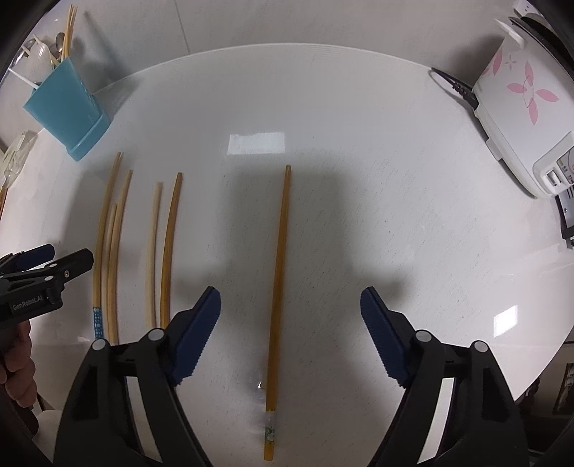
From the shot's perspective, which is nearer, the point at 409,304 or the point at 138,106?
the point at 409,304

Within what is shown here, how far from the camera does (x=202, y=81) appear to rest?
0.710 feet

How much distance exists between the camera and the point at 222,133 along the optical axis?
188mm

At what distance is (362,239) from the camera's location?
6.39 inches

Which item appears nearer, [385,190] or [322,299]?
[322,299]

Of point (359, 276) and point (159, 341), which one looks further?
point (359, 276)

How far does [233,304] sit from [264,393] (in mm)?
70

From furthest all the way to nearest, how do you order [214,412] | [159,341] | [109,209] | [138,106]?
[138,106]
[109,209]
[214,412]
[159,341]

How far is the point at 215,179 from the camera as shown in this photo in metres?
0.173

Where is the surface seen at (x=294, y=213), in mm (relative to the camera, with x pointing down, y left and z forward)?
(-15, -1, 166)

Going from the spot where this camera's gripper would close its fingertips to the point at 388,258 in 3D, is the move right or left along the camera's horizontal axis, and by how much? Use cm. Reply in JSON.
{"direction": "right", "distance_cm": 7.3}

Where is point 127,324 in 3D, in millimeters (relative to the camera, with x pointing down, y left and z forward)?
(75, 136, 134)

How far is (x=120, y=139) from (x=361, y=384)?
348 mm

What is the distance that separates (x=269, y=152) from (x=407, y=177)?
127 mm

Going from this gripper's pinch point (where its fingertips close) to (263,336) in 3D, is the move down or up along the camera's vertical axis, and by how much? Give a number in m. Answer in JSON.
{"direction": "down", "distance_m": 0.034}

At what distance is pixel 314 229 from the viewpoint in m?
0.163

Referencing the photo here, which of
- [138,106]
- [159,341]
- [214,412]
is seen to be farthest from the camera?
[138,106]

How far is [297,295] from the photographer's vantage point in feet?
0.488

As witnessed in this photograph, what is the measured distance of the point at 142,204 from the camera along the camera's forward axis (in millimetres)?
165

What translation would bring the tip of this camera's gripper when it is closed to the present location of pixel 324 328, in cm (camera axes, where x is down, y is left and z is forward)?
(2.9, -2.1, 1.3)

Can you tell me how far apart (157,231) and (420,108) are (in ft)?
1.063

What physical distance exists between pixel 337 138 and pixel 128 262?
0.217 m

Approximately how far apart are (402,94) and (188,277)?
31.8 centimetres

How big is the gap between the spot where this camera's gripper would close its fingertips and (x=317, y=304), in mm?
27

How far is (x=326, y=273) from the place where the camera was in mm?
154

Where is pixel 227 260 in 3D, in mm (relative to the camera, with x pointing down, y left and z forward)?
(19, 46, 154)

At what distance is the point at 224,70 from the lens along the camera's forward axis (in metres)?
0.224
